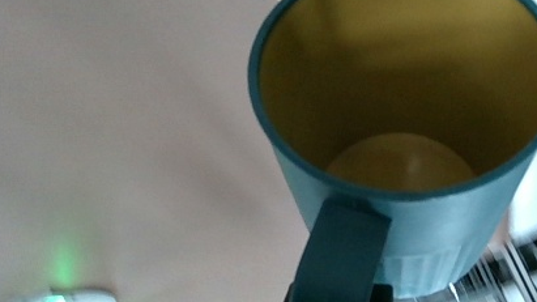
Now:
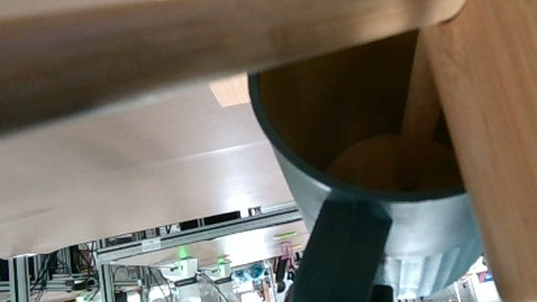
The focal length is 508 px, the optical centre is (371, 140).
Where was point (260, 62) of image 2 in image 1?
moved
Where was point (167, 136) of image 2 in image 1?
hidden
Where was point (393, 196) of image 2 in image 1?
moved
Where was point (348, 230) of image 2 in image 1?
moved
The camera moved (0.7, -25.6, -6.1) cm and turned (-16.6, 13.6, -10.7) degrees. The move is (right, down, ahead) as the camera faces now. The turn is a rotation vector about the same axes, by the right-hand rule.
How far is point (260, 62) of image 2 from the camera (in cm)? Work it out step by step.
Same point in image 1: it moved, so can't triangulate
Depth ≈ 7.5 cm
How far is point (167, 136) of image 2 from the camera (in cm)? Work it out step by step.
Same point in image 1: hidden, so can't triangulate
Depth ≈ 84.3 cm
